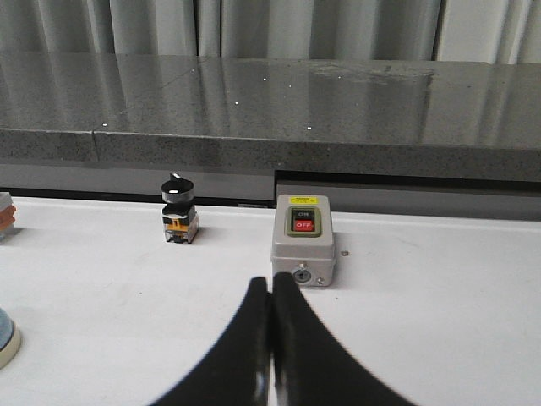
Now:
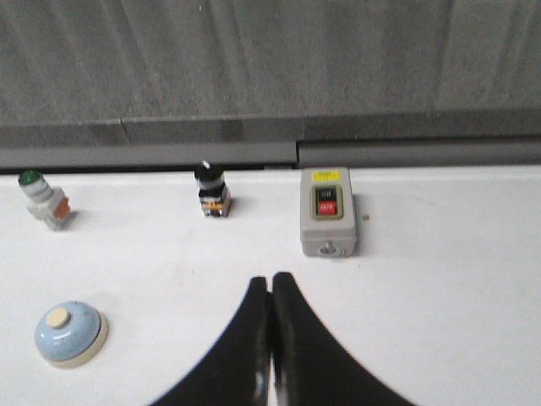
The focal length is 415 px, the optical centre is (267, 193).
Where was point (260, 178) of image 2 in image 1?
[233, 211]
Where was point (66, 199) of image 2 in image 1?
[12, 208]
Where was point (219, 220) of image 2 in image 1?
[181, 245]
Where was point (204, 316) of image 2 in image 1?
[145, 339]
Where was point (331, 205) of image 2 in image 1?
[308, 224]
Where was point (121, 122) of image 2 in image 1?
[92, 133]
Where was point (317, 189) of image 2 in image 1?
[294, 209]
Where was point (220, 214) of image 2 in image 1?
[183, 239]
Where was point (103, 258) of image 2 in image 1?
[38, 272]
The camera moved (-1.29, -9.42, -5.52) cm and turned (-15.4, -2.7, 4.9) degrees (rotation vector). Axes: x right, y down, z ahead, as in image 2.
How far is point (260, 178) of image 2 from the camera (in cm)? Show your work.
In image 1: (233, 211)
Lens distortion: small
With the camera's turn undone = (233, 211) rotated by (15.4, 2.7, -4.9) degrees = (249, 100)
Disparity in y = 100 - 178 = -78 px
Pixels from centre = 100 - 193 = -93 px
Depth = (focal length · move down - pixels from centre · move ahead) / disparity = (415 · (-9.42) - (-93) · (-5.52)) / (-78) = (-3909.3 - 513.36) / (-78) = -4422.66 / (-78) = 56.7 cm
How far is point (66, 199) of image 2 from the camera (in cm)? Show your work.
In image 1: (12, 208)
Lens distortion: small
With the camera's turn undone = (12, 208) rotated by (15.4, 2.7, -4.9) degrees = (31, 117)
Disparity in y = 117 - 199 = -82 px
Pixels from centre = 117 - 193 = -76 px
Depth = (focal length · move down - pixels from centre · move ahead) / disparity = (415 · (-9.42) - (-76) · (-5.52)) / (-82) = (-3909.3 - 419.52) / (-82) = -4328.82 / (-82) = 52.8 cm
